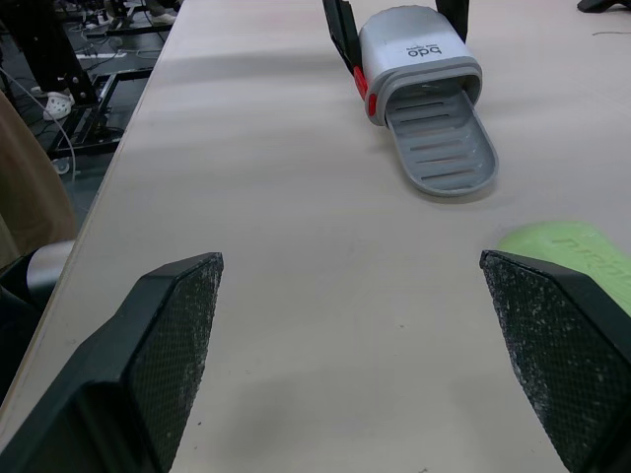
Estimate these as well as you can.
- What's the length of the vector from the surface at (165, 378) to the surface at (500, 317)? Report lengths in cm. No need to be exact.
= 9
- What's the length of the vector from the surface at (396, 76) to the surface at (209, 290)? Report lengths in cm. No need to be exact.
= 18
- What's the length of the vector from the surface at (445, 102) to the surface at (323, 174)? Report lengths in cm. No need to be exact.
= 9
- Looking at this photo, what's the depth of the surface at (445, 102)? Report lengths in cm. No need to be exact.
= 24
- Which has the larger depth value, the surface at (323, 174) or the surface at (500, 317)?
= surface at (323, 174)
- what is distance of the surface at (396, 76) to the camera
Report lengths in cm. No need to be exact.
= 22
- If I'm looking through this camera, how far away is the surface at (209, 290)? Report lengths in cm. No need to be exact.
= 9
